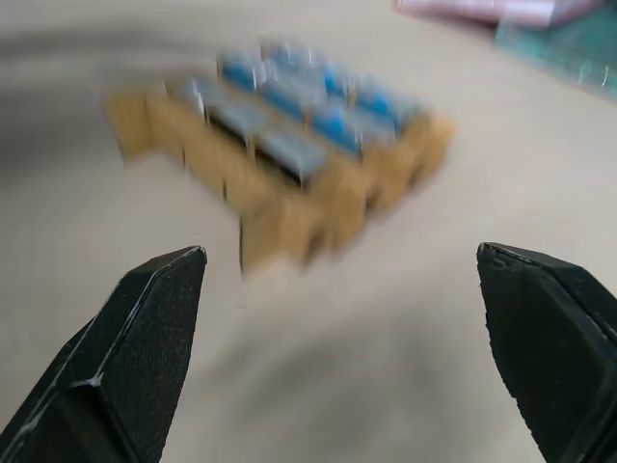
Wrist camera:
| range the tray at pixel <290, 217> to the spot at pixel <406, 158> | 9 cm |
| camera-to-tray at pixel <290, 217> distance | 20 cm |
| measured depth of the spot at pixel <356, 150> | 23 cm |
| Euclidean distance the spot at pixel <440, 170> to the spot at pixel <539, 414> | 25 cm |
